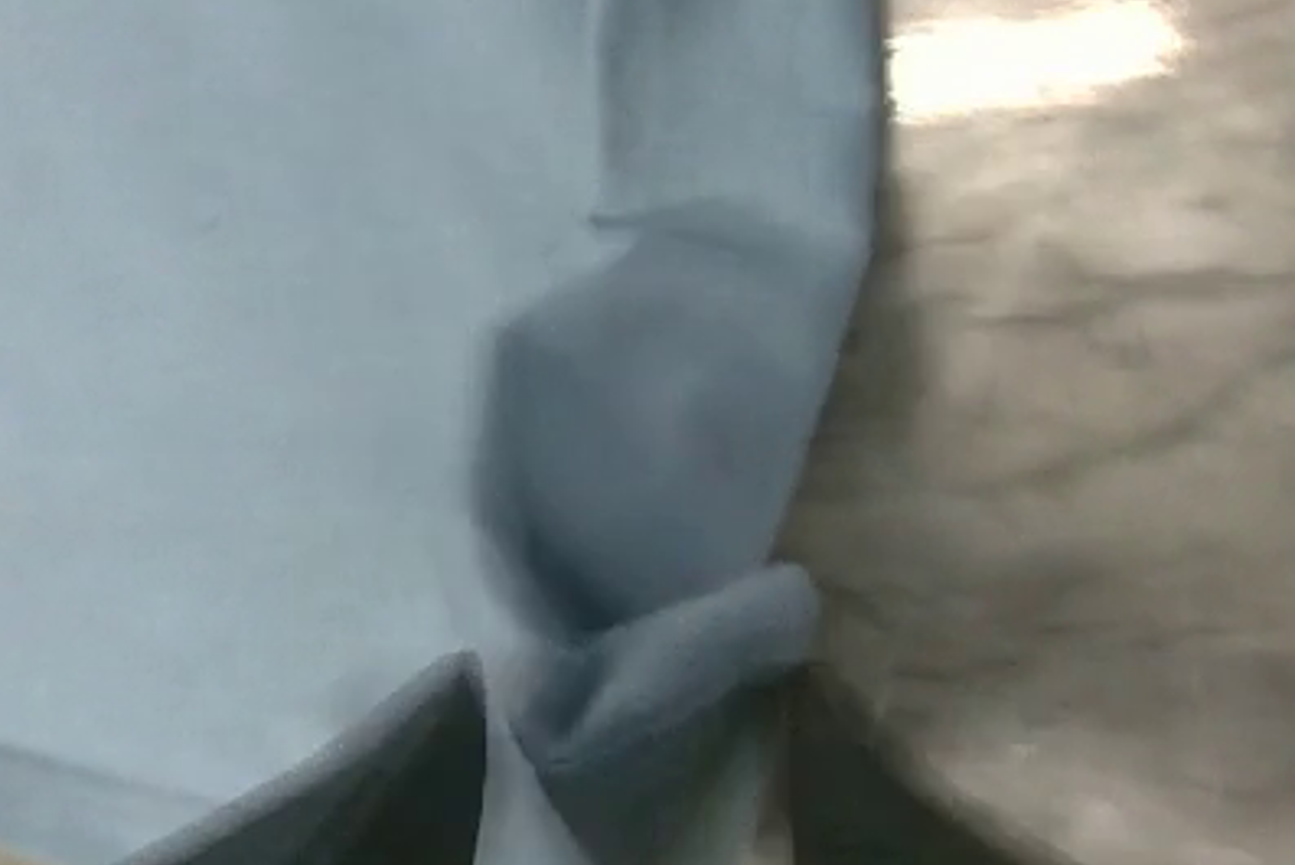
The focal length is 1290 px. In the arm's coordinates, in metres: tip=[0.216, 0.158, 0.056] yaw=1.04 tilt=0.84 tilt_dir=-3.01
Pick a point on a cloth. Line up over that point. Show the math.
Cloth: at (243, 223)
Where the gripper would land: (768, 621)
Offset right in the image ≈ -0.125 m
Offset up in the image ≈ 0.051 m
Image right, in the arm's axes = (cos(yaw), sin(yaw)) = (cos(1.04), sin(1.04)) = (0.506, 0.862)
Image up, in the arm's axes = (-sin(yaw), cos(yaw)) = (-0.862, 0.506)
Move = offset right × image right + offset up × image up = -0.125 × (0.506, 0.862) + 0.051 × (-0.862, 0.506) = (-0.107, -0.082) m
Goal = tip + move = (0.216, 0.158) + (-0.107, -0.082) = (0.109, 0.076) m
Distance to move = √((-0.107)² + (-0.082)²) = 0.135 m
Lined up before moving (within 0.02 m)? 0.135 ≥ 0.02, so no
